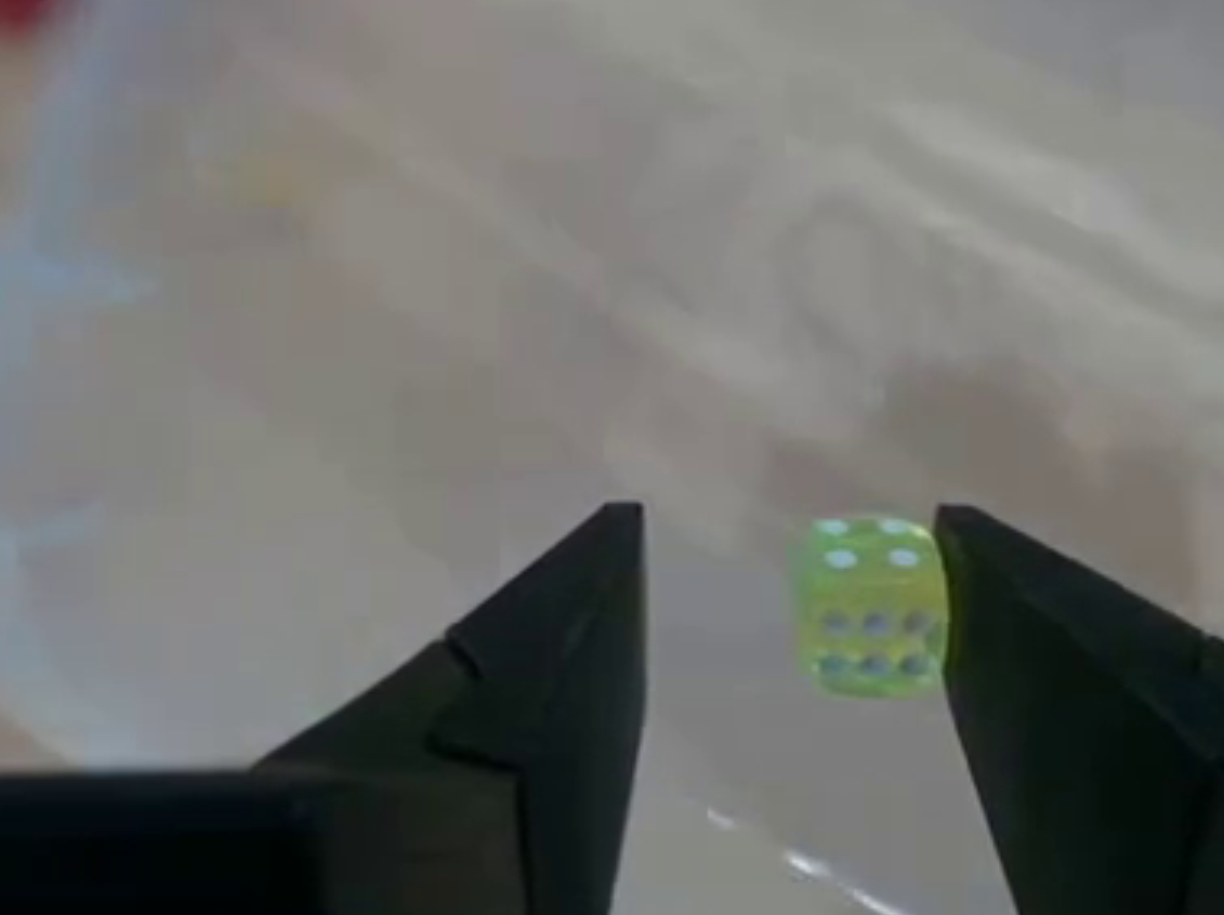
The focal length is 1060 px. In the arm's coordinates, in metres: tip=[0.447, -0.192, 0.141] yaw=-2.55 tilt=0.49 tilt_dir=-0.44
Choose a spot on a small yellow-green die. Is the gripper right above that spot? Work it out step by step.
Small yellow-green die: pixel (868, 601)
Spot straight below the gripper: (805, 549)
Gap right in the picture ≈ 0.007 m
Gap up in the picture ≈ -0.006 m
Picture right, in the arm's axes = (cos(yaw), sin(yaw)) = (cos(-2.55), sin(-2.55)) = (-0.830, -0.558)
Picture up, in the arm's axes = (-sin(yaw), cos(yaw)) = (0.558, -0.830)
Move = gap right · picture right + gap up · picture up = 0.007 · (-0.830, -0.558) + (-0.006) · (0.558, -0.830) = (-0.009, 0.001) m
Goal = tip + move = (0.447, -0.192) + (-0.009, 0.001) = (0.438, -0.191) m
Length of the move = √((-0.009)² + 0.001²) = 0.009 m
Lined up (within 0.02 m)? 0.009 < 0.02, so yes
